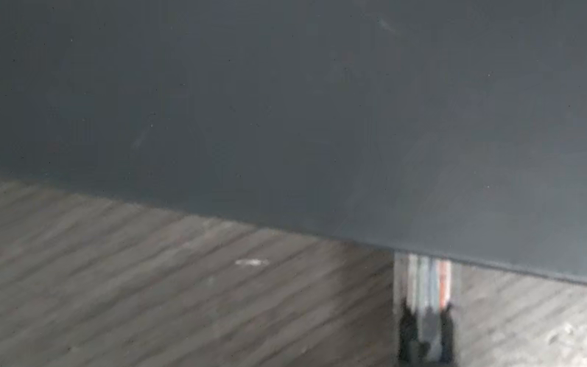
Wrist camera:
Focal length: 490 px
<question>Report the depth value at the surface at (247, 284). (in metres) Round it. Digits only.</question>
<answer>0.10</answer>
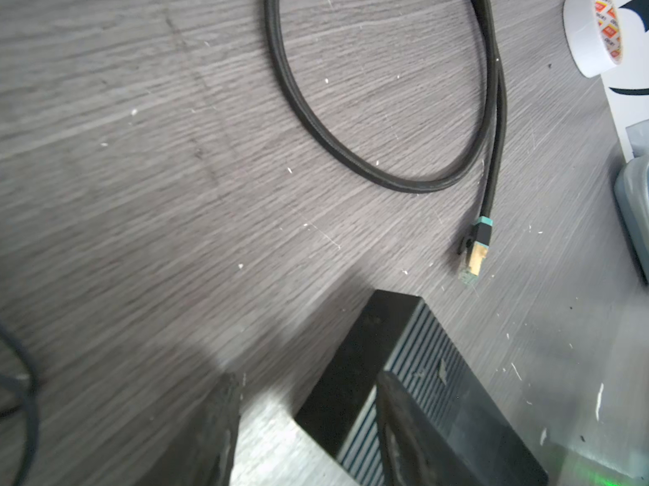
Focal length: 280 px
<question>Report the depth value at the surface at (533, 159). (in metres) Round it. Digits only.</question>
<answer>0.25</answer>
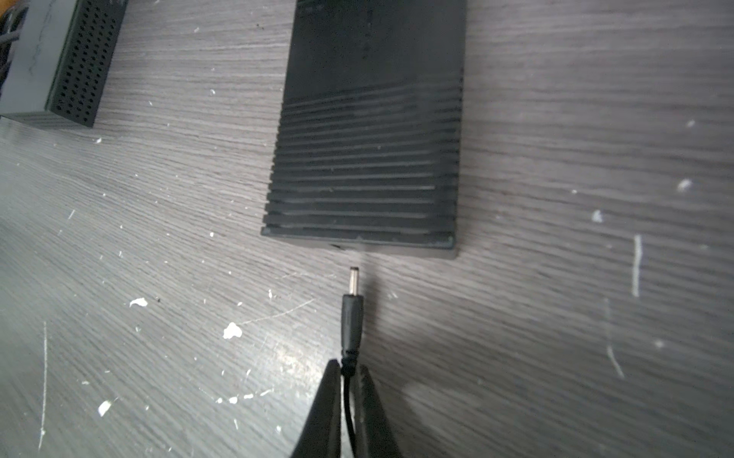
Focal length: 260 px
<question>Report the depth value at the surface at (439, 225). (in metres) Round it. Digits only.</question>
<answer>0.07</answer>
